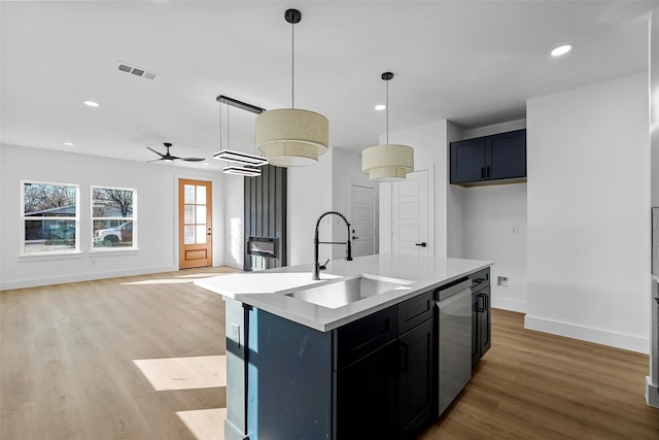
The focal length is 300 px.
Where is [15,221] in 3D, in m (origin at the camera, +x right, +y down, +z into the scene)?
(-6.02, 0.02, 5.79)

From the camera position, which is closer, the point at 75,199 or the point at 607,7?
the point at 607,7

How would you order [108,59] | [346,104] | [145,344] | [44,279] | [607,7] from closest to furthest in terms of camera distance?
1. [607,7]
2. [108,59]
3. [145,344]
4. [346,104]
5. [44,279]

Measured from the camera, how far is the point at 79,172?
651 cm

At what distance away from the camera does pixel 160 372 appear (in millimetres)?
2654

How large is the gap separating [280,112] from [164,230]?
23.7 ft

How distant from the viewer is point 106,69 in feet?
9.63

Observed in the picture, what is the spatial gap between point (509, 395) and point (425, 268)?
3.63 feet

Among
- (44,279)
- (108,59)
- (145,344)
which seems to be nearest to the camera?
(108,59)

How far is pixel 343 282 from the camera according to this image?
2092mm

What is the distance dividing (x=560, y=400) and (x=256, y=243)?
618 cm

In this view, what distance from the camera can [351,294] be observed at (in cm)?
218

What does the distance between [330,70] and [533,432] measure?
327 cm

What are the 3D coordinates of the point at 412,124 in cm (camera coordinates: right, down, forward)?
(129, -149, 468)

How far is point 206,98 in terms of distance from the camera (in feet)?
12.0

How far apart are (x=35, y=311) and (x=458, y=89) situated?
6472 mm

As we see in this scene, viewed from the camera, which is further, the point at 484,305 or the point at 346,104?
the point at 346,104

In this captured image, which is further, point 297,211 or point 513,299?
point 297,211

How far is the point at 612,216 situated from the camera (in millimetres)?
3197

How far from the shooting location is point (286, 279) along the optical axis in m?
2.03

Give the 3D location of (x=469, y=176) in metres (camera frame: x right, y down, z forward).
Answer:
(1.97, -0.61, 4.26)

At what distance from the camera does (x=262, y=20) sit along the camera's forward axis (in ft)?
7.29

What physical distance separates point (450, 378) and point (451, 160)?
10.6 feet
